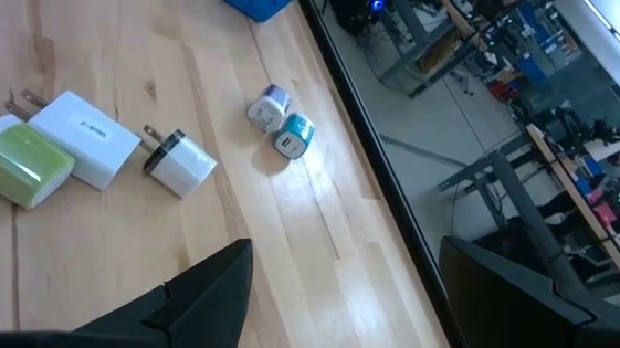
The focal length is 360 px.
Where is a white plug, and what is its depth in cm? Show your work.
Pixel: (180, 160)
Endpoints: (154, 177), (187, 138)
Size in pixels = √((187 - 154)² + (177 - 138)²) = 51 px
Actual size ≈ 3.3 cm
Distance = focal length × actual size / size in pixels = 360 × 3.3 / 51 = 23.3 cm
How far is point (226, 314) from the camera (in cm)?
8.3
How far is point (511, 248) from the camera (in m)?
2.460
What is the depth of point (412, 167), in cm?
287.4
